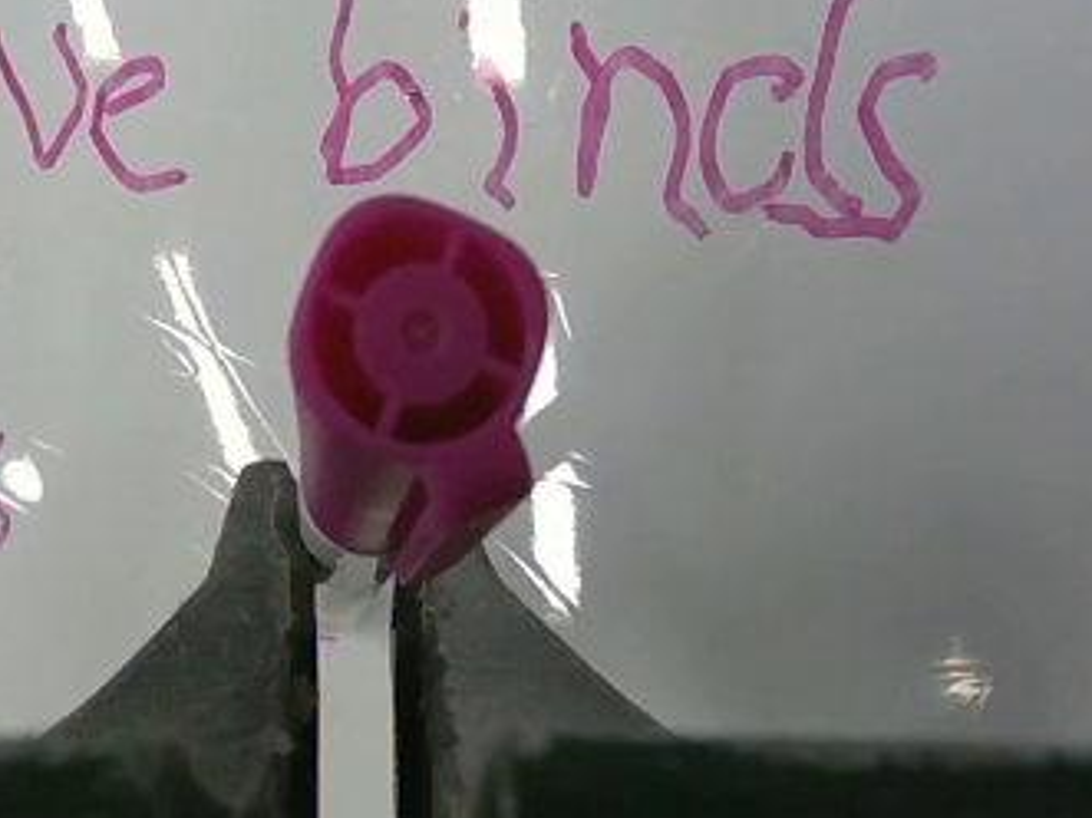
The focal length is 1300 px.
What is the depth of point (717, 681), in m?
0.185
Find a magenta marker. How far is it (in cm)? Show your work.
Position in the image: (420, 328)
Opposite edges: (295, 394), (526, 394)
Size in pixels = 526 − 295 = 231 px
Physical size ≈ 1.1 cm
Depth = focal length × physical size ÷ size in pixels = 1300 × 1.1 ÷ 231 = 6.2 cm
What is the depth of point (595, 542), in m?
0.191
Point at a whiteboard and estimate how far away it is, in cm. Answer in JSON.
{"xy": [955, 130], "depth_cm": 15.8}
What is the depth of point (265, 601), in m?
0.104
